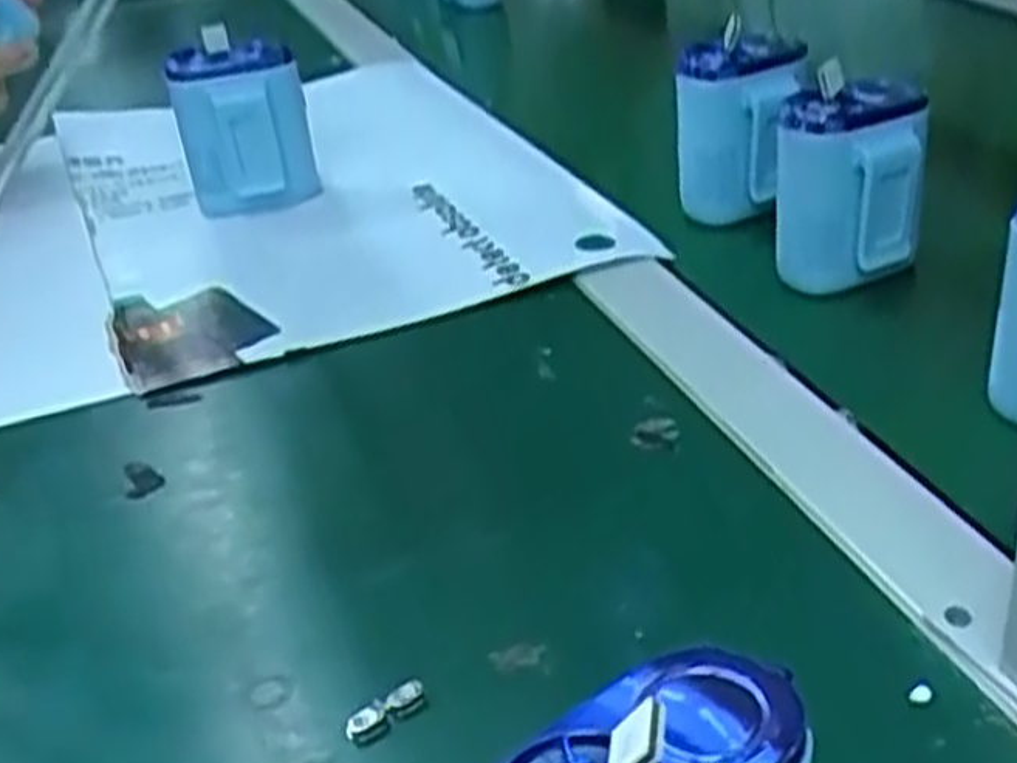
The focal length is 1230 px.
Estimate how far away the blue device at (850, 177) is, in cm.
52.8
